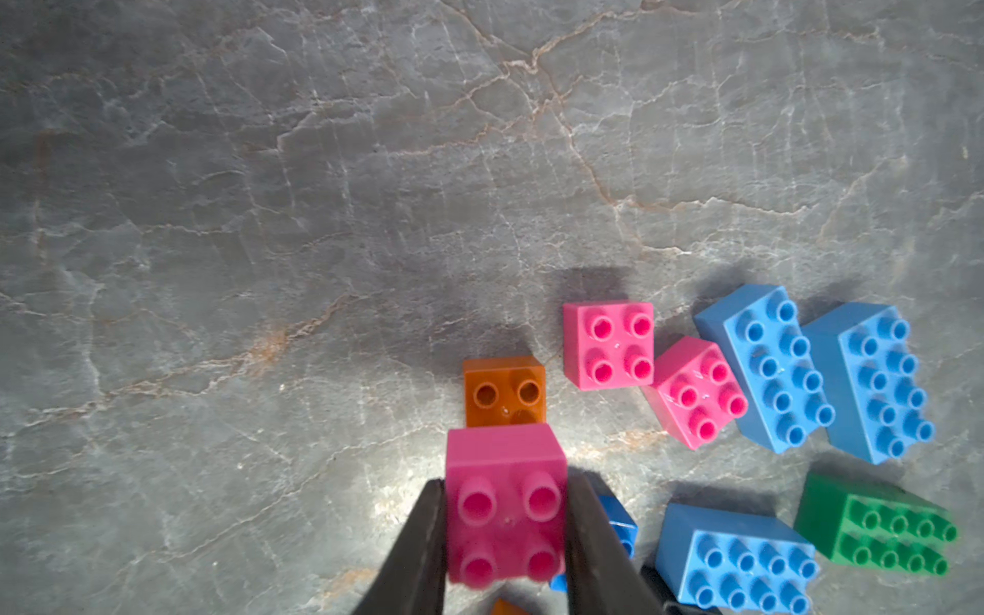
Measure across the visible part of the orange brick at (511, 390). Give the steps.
Actual size ~ 3.0 cm
Opposite edges: (465, 393), (545, 388)
Apparent size = sqrt((545 - 465)**2 + (393 - 388)**2) = 80 px
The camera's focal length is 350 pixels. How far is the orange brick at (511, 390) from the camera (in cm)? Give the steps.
Depth = focal length * actual size / apparent size = 350 * 3.0 / 80 = 13.1 cm
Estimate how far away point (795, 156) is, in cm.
16.6
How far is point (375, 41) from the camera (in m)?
0.136
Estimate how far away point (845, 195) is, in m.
0.171
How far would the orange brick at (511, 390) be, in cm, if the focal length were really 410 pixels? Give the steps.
Depth = focal length * actual size / apparent size = 410 * 3.0 / 80 = 15.4 cm
